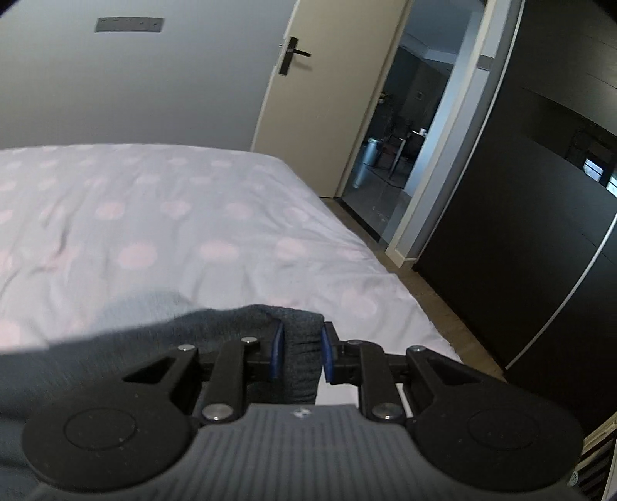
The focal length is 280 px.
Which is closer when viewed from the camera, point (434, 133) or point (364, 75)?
point (364, 75)

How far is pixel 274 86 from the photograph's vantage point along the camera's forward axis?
1429mm

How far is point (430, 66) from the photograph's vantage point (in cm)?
267.3

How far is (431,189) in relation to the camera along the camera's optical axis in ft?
4.456

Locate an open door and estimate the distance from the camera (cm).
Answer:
(328,96), 156.9 cm

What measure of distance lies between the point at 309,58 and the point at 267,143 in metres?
0.591

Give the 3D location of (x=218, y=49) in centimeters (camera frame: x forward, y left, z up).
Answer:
(121.2, 45.7, 116.3)

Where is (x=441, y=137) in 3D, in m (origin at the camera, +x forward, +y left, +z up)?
(1.234, -0.703, 0.630)

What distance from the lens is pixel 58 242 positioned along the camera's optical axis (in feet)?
1.215

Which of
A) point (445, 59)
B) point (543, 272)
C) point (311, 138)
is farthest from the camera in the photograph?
point (445, 59)

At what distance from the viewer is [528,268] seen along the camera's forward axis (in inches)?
38.27

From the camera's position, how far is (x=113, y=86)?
3.610ft

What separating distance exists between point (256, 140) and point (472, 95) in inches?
48.69

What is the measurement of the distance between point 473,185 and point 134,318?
4.677 ft

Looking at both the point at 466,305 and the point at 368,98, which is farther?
the point at 368,98

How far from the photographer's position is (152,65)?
113.0 centimetres

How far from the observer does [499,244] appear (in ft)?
3.618

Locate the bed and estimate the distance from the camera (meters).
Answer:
[154, 216], 0.519 meters

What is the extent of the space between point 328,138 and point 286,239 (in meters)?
1.420

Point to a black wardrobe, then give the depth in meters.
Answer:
(521, 231), 0.989 meters
